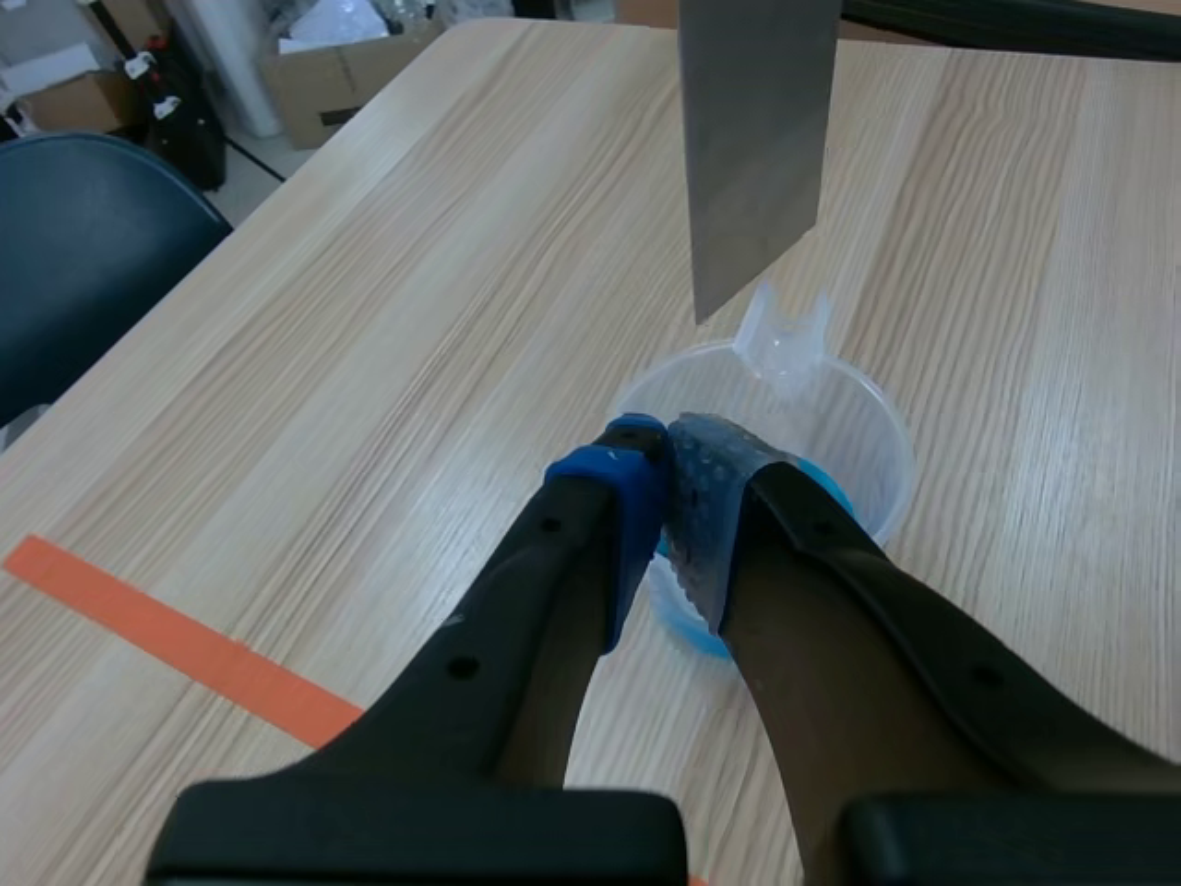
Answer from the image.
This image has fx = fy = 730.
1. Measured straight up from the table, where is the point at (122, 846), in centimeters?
0.0 centimeters.
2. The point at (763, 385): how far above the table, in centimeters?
7.8 centimeters.
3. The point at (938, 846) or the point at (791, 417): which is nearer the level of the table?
The point at (791, 417).
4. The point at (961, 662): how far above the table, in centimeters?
20.6 centimeters.
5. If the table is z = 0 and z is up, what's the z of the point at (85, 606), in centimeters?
0.0 centimeters.
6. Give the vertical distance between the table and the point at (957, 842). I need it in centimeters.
22.2 centimeters.
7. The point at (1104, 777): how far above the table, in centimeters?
21.1 centimeters.
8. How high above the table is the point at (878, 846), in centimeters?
22.1 centimeters.
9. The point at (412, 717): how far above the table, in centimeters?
21.3 centimeters.
